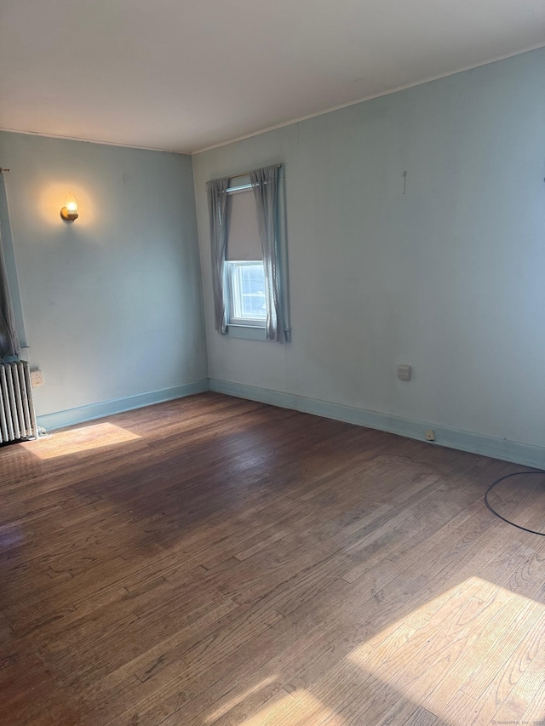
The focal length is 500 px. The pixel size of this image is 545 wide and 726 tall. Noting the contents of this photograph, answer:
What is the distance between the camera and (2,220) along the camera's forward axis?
417 centimetres

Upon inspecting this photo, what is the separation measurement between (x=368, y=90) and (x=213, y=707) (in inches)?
151

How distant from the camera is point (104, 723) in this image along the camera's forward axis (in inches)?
62.9

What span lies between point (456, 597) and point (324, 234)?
306 cm

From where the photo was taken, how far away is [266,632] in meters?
1.96

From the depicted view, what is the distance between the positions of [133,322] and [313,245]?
2.01 metres

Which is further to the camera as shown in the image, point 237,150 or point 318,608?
point 237,150

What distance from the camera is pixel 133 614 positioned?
2.10m

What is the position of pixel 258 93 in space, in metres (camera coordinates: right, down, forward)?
(-0.10, -1.92, 3.58)

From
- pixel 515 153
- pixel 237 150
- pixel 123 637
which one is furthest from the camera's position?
pixel 237 150

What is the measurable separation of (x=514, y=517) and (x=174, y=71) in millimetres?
3275

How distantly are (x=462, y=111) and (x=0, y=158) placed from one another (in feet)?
11.8

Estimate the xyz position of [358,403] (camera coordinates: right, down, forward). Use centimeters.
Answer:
(74, 35, 434)

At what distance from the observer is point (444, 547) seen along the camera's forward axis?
8.09ft

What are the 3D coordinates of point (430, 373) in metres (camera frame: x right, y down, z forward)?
(1.19, 0.08, 3.79)

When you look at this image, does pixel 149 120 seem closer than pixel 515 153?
No

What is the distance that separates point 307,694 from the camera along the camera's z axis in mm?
1667

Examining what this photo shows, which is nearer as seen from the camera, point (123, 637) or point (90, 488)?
point (123, 637)

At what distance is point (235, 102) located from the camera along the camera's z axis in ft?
12.4

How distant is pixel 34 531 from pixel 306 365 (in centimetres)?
268

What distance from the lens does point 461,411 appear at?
3.65m

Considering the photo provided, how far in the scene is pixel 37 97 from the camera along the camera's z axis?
3441 mm

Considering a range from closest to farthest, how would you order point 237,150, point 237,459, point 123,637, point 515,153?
point 123,637
point 515,153
point 237,459
point 237,150
